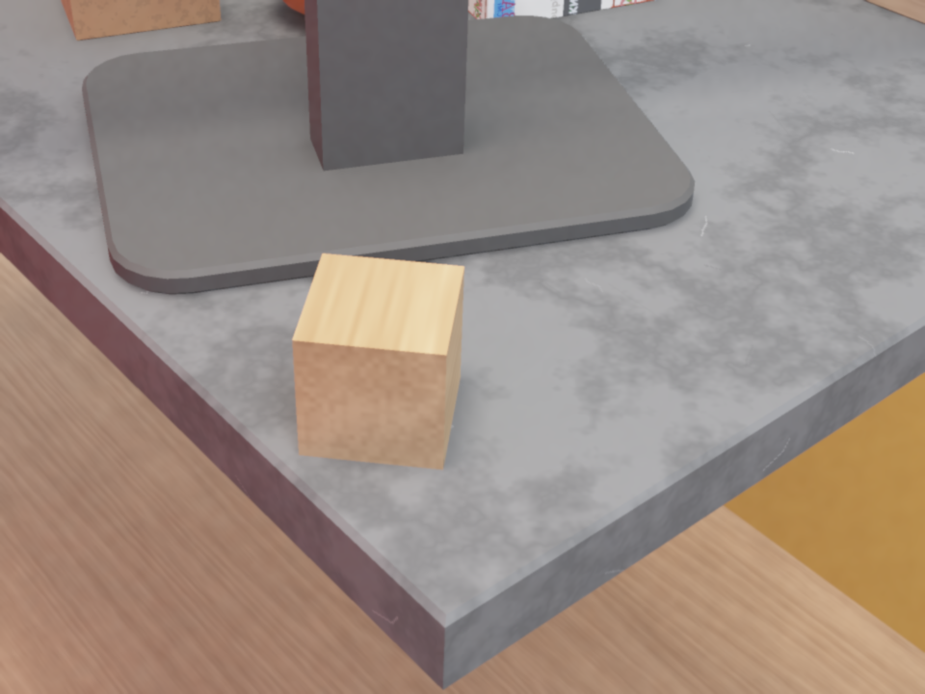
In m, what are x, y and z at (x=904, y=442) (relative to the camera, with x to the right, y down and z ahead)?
(0.418, 0.091, 1.332)

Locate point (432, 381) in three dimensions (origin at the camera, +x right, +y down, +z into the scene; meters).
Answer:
(-0.009, 0.010, 0.397)

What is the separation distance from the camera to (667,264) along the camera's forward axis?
1.657 ft

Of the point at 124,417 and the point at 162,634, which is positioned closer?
the point at 162,634

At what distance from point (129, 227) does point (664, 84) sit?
0.25 meters

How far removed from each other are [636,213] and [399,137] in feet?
0.31

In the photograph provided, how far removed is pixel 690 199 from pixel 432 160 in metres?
0.10

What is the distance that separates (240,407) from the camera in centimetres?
43.7

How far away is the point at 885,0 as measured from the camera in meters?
0.68

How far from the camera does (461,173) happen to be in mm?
531

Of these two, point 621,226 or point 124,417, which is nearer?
point 621,226

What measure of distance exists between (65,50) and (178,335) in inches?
8.64

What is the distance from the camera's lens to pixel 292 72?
59.1 cm

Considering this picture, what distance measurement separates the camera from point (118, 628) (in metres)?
1.41

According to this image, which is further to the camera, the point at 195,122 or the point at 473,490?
the point at 195,122

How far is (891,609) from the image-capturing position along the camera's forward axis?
4.701ft

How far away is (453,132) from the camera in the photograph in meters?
0.54
